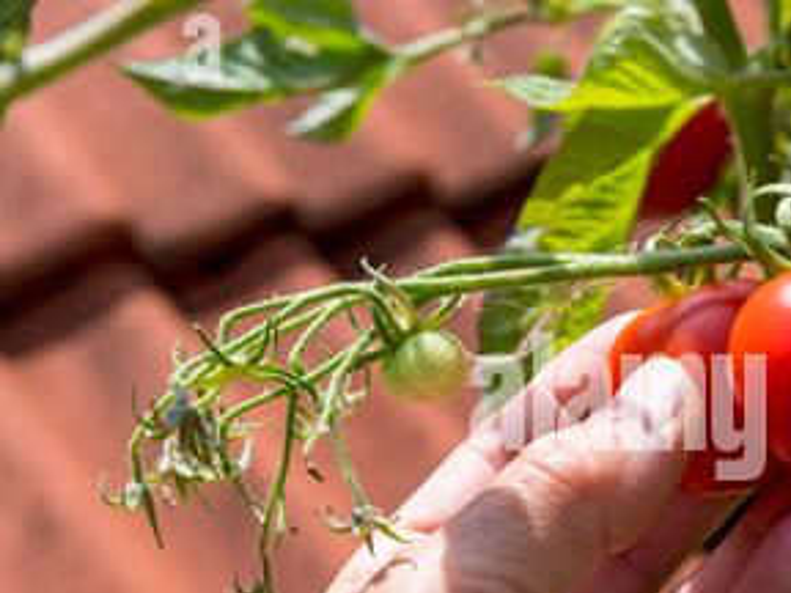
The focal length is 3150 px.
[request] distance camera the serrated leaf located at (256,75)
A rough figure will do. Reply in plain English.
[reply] Estimated at 81 centimetres.
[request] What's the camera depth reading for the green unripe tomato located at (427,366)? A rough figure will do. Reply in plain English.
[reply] The green unripe tomato located at (427,366) sits about 61 centimetres away.
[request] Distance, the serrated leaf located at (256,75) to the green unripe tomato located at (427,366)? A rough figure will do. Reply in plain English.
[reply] It comes to 23 centimetres.
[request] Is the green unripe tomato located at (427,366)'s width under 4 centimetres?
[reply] Yep
